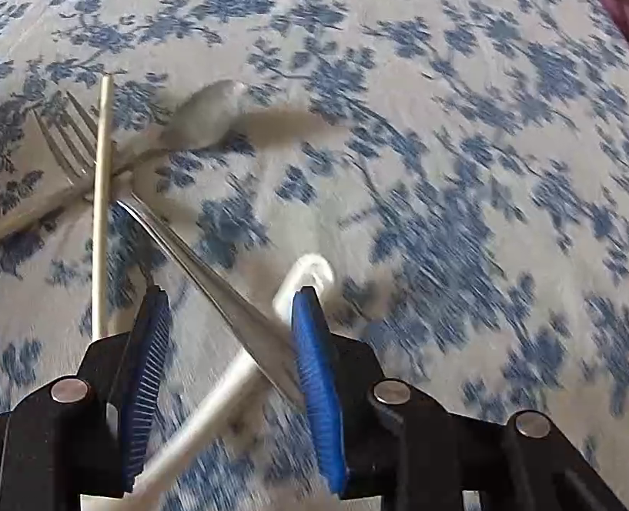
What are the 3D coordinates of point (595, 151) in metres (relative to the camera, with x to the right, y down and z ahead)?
(0.182, -0.057, 0.259)

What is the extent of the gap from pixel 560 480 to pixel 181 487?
0.392ft

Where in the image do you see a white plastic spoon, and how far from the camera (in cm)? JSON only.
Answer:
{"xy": [233, 398], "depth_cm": 15.9}

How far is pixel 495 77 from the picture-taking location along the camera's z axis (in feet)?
0.897

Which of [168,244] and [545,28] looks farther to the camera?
[545,28]

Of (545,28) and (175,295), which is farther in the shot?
(545,28)

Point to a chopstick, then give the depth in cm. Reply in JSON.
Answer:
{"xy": [100, 198], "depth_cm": 17.9}

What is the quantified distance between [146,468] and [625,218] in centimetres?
27.1

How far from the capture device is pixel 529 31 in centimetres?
31.5

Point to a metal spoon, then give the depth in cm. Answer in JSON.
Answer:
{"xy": [210, 125], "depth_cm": 21.3}

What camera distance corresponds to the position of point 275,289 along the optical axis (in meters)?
0.182

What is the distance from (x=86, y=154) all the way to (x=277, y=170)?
3.50 inches

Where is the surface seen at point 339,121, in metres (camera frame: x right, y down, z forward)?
(0.013, -0.066, 0.230)

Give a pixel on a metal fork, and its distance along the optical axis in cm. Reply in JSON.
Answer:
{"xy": [155, 227], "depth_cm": 18.4}

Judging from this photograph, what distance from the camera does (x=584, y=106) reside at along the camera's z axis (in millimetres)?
280

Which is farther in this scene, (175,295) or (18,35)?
(18,35)

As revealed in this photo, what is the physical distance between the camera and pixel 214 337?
0.169 m

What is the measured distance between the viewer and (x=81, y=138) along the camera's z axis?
19.9cm

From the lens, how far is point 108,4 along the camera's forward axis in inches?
9.87

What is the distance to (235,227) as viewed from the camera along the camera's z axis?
7.56 inches

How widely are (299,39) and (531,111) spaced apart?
15.1 centimetres
